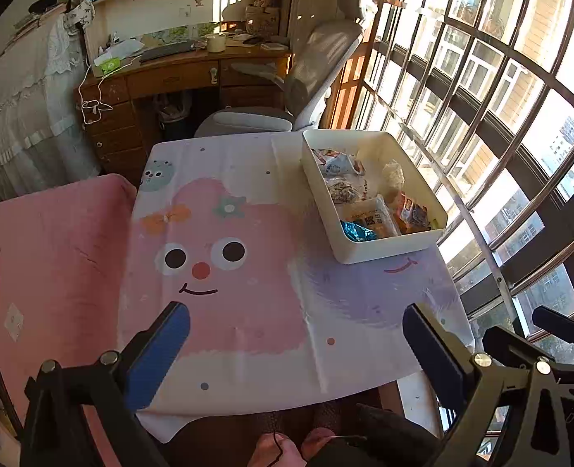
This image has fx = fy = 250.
Prompt: The surface at 475,292 vs the surface at 335,91: is the first one farther from the camera? Return JSON.
Response: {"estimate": false}

Prompt: Could you estimate how much farther the surface at 420,93 is from the camera than the surface at 206,347 (inches)? Return JSON.
Response: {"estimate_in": 9.1}

Prompt: Straight-line distance, the surface at 475,292 to the surface at 206,347 (inches)? Return JSON.
Response: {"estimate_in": 24.4}

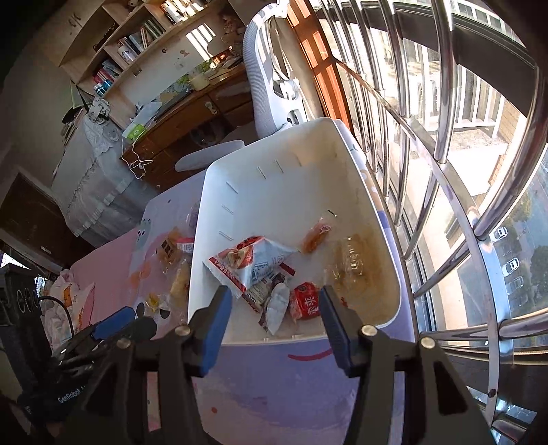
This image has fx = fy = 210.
Prompt: The surface at 154,121 vs the surface at 127,211: is the first one farther from the camera? Return JSON.
Response: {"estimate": false}

Prompt: Could you estimate how much farther the surface at 411,250 is from the camera than the surface at 252,61 (inches)? Return JSON.
Response: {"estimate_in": 4.8}

Prompt: Straight-line distance, the surface at 252,61 to the surface at 441,133 (inches)? Return JSON.
Response: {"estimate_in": 15.6}

